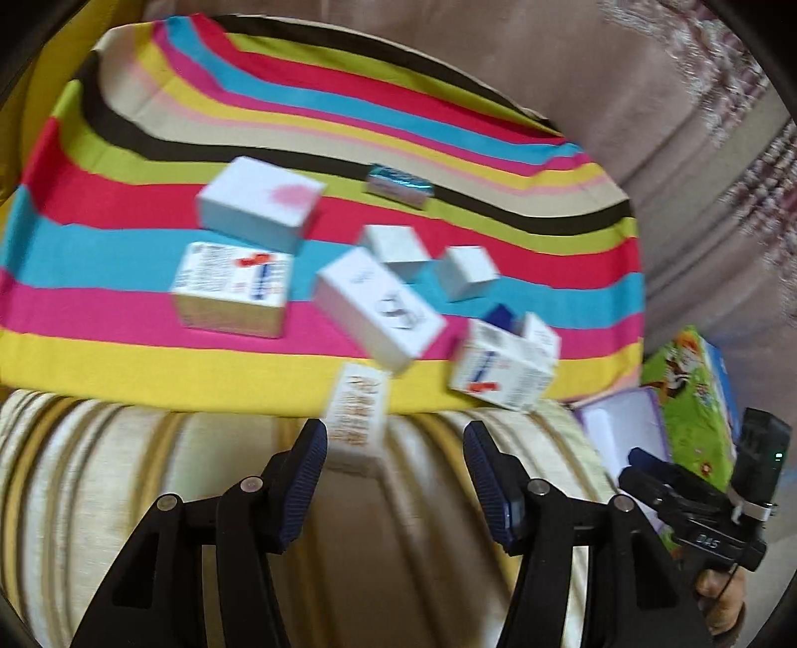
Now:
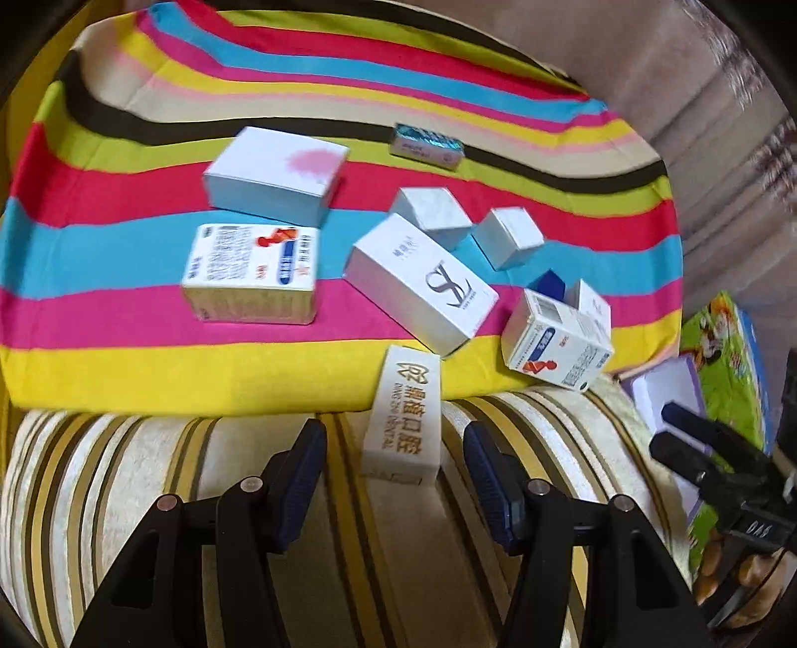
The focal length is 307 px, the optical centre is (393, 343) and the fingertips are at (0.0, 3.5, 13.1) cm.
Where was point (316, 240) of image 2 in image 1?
[290, 264]
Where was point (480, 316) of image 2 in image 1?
[425, 340]
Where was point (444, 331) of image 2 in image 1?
[392, 352]
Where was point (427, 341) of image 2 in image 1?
[377, 360]
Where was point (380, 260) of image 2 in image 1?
[341, 287]
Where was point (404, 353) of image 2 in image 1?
[357, 369]
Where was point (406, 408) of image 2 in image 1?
[357, 411]
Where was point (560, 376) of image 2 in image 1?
[500, 397]
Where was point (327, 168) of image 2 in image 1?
[303, 202]
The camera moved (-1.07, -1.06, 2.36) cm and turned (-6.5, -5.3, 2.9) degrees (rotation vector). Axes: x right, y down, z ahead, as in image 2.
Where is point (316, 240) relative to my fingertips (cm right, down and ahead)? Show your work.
Match in image 1: (290, 264)
Lens distortion: small
Corrected for the turn = (290, 264) rotated by (6.5, 5.3, -2.9) degrees = (313, 233)
Shift in y = 233 − 240 = -7 px, too small to triangulate
Depth ≈ 14.8 cm
Right of the camera ≈ -4.0 cm
Down from the camera ≈ -5.3 cm
From the fingertips = (right, down, depth) − fingertips = (-4.0, -5.3, 14.8) − (0.0, 3.5, 13.1) = (-4.0, -8.8, 1.7) cm
If I closed now, would that point be between the fingertips? no
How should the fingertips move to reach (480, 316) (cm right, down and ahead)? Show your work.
Match in image 1: (425, 340)
Lens distortion: too large to triangulate
Depth ≈ 16.6 cm
Right of the camera = (x − centre x) × depth ÷ focal length = (480 − 393) × 16.6 ÷ 307 = 4.7 cm
Down from the camera = (y − centre y) × depth ÷ focal length = (316 − 343) × 16.6 ÷ 307 = -1.5 cm
From the fingertips = (right, down, depth) − fingertips = (4.7, -1.5, 16.6) − (0.0, 3.5, 13.1) = (4.7, -5.0, 3.5) cm
If I closed now, would that point be between the fingertips? no
